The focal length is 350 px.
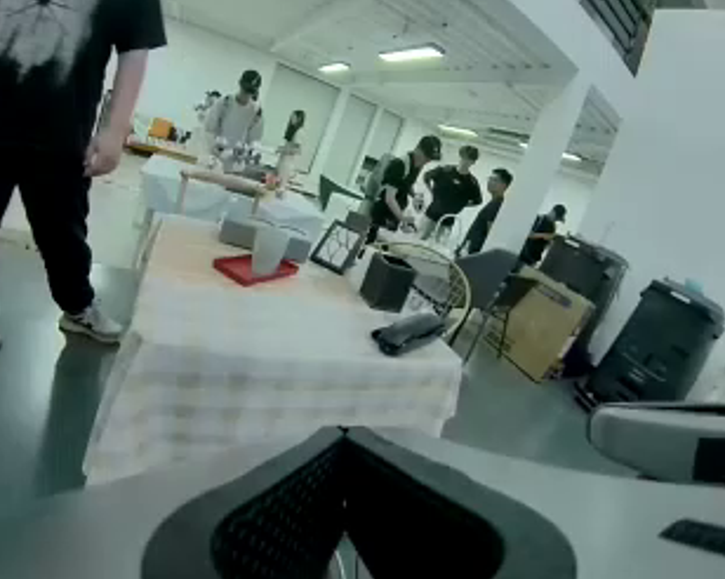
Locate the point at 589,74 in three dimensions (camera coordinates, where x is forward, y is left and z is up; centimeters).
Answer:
(240.5, -194.2, 176.1)

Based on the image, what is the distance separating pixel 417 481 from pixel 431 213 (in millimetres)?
3531

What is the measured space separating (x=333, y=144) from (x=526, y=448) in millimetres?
5029

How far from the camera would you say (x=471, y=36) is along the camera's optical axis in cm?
305.8

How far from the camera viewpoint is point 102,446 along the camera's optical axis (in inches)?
16.86

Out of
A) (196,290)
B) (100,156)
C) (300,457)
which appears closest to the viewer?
(300,457)

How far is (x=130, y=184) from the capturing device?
3739 millimetres

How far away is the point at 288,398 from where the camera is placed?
0.560 meters

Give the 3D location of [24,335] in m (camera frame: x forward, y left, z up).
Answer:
(0.996, 1.237, -0.199)

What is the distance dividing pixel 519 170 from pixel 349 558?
2948 mm

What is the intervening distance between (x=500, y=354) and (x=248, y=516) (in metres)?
2.753

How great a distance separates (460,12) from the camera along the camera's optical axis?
264.0 cm

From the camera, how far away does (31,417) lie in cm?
77.2

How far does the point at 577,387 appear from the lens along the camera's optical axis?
2.485 meters

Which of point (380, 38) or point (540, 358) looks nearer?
point (540, 358)

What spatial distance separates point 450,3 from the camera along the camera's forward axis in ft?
8.315

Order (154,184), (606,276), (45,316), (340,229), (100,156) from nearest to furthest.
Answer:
1. (100,156)
2. (340,229)
3. (45,316)
4. (154,184)
5. (606,276)

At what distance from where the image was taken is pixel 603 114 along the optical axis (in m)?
3.030

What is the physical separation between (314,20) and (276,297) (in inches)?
172.99

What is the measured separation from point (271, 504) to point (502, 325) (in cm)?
274.2

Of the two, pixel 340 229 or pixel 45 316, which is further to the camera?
pixel 45 316

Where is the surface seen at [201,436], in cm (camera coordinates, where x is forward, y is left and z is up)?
(52.7, 25.7, -24.4)
